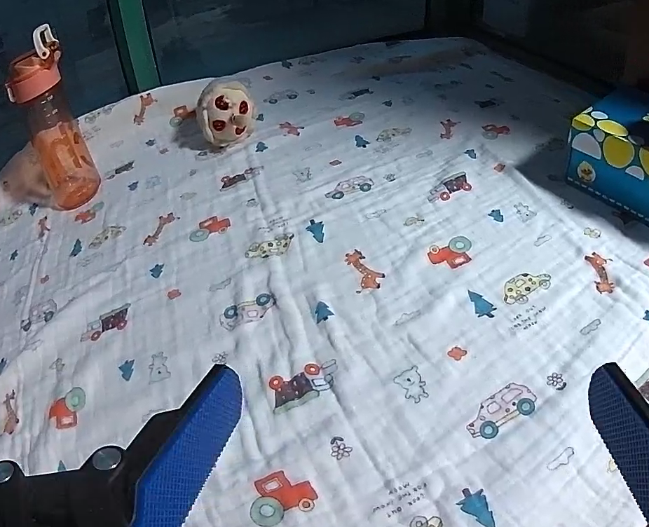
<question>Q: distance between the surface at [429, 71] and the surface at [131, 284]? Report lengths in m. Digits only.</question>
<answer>0.573</answer>
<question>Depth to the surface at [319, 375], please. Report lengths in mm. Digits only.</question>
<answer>305</answer>
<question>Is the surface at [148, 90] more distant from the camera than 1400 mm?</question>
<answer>no</answer>
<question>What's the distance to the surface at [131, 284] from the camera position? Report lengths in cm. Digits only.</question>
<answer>39.8</answer>
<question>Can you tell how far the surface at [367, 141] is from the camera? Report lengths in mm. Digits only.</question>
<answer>523</answer>
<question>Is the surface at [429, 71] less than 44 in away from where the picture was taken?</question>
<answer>yes</answer>
